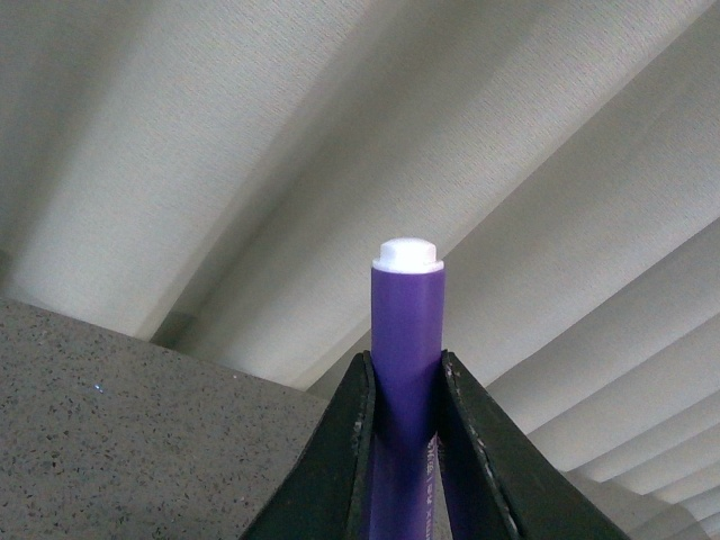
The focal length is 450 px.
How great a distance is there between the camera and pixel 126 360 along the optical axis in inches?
11.26

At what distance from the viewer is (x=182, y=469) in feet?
0.843

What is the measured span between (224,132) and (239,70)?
0.101ft

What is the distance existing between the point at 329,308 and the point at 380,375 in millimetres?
235

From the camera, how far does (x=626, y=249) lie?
1.103 feet

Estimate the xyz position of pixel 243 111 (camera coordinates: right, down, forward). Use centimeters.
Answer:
(-5.6, -8.0, 21.7)

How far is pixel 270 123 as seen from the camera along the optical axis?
222 millimetres

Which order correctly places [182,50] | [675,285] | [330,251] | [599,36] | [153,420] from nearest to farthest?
1. [182,50]
2. [599,36]
3. [153,420]
4. [330,251]
5. [675,285]

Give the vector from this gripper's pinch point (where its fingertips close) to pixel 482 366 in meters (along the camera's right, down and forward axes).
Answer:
(0.101, 0.058, 0.300)

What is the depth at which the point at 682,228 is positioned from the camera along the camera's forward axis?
1.068 ft

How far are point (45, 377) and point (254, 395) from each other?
137 millimetres

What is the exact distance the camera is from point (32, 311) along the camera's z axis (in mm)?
266

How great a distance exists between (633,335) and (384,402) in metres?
0.428

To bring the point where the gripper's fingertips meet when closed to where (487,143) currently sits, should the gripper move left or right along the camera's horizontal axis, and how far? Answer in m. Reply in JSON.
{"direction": "right", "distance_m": 0.065}

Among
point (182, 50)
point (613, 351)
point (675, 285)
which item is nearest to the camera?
point (182, 50)

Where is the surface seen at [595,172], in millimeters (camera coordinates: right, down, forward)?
(174, -77, 328)

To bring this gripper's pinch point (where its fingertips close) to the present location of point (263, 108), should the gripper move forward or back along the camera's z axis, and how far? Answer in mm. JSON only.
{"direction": "forward", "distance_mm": 115}

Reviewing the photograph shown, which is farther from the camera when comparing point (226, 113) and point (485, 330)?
point (485, 330)

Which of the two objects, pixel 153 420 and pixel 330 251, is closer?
pixel 153 420

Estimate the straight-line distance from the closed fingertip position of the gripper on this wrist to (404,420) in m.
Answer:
0.015

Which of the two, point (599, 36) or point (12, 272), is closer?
point (599, 36)

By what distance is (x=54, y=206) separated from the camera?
255mm

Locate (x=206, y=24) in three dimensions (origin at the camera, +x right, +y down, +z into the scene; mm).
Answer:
(-69, -114, 200)

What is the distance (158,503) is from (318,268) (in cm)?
17.0

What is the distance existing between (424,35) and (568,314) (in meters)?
0.242

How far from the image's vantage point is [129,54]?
0.215 m

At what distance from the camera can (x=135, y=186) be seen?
9.41 inches
